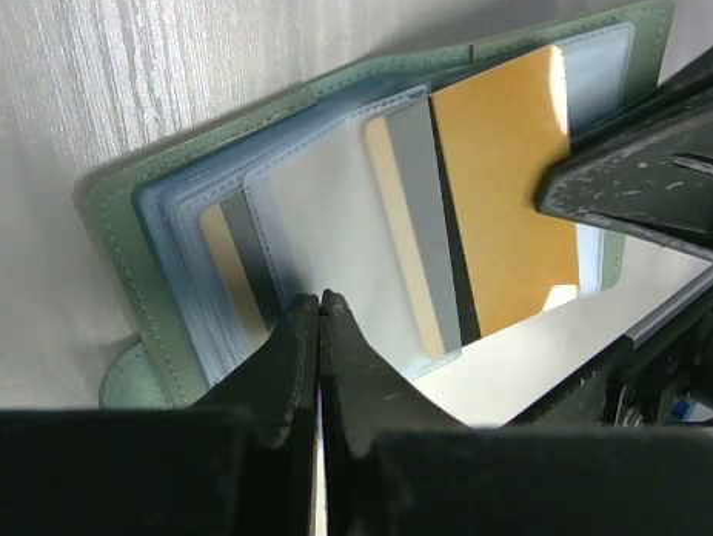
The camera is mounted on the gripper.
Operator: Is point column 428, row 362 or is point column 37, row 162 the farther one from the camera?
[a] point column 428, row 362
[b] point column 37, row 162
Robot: [a]
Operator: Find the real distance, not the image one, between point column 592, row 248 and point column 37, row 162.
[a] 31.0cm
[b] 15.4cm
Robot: [b]
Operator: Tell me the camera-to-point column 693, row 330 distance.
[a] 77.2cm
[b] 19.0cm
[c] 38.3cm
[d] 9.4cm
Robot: [c]
